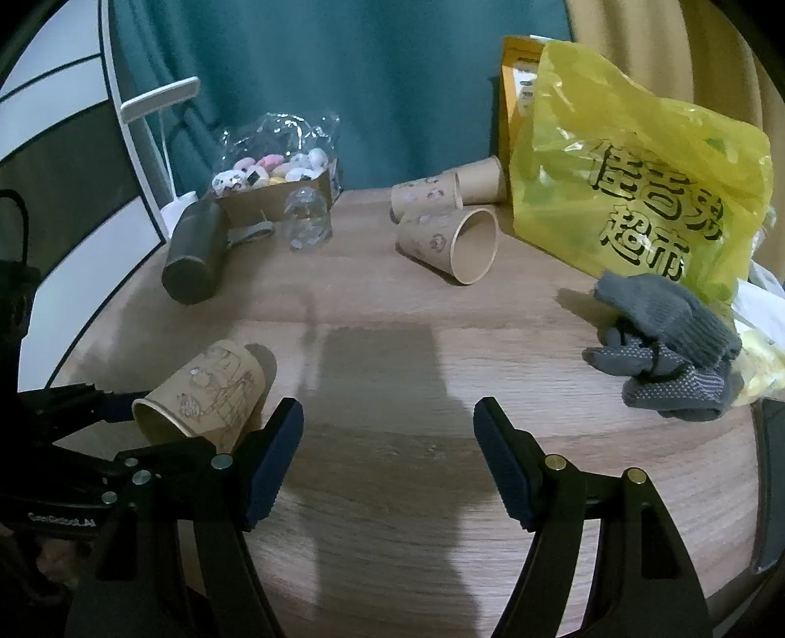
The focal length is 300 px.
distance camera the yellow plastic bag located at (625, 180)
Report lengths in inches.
8.5 inches.
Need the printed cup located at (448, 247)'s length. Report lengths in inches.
About 3.8 inches, I think.
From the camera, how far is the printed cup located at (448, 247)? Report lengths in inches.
Roughly 9.8 inches.
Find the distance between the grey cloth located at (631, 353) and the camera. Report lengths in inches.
Depth: 6.7 inches.
